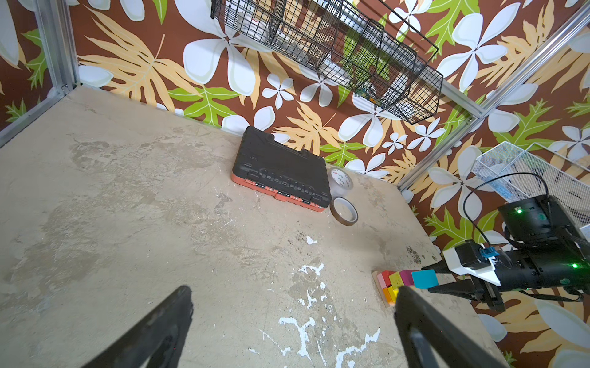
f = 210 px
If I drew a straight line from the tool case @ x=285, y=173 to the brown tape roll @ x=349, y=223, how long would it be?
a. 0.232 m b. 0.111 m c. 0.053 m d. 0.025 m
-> a.
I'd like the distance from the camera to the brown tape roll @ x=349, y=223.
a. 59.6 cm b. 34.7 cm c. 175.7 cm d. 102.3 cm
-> a.
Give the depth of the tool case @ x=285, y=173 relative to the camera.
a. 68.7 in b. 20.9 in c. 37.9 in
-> b.
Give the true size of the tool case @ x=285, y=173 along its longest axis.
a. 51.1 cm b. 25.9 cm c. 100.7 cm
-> b.
